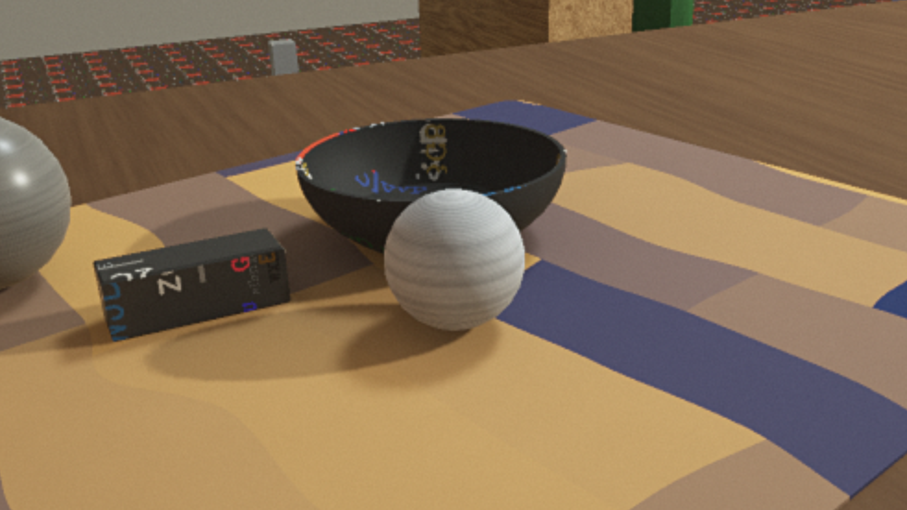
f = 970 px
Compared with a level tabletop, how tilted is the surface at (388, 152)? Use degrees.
65 degrees
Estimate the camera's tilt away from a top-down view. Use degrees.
67 degrees
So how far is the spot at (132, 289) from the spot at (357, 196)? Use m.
0.072 m
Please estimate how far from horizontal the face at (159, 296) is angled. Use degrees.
90 degrees
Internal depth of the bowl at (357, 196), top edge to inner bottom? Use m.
0.022 m
